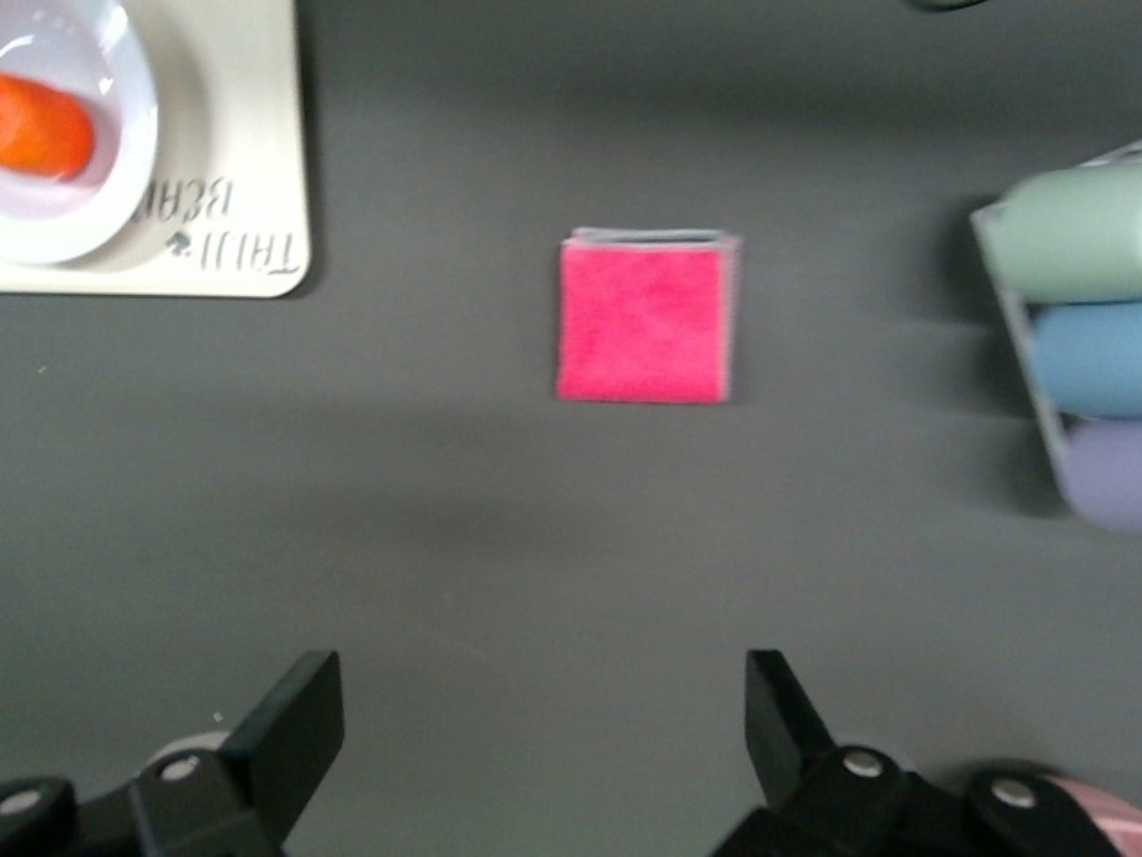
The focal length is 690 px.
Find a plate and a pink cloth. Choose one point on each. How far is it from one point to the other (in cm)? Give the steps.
Plate: at (125, 165), depth ~ 49.2 cm
Pink cloth: at (643, 322), depth ~ 49.1 cm
Offset across the image ~ 38.9 cm
Depth offset = 49.2 - 49.1 = 0.1 cm
Straight-line distance = sqrt(offset across the image**2 + depth offset**2) = sqrt(38.9**2 + 0.1**2) = 38.9 cm
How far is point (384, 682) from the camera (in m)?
0.596
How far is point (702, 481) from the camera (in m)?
0.529
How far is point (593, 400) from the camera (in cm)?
52.3
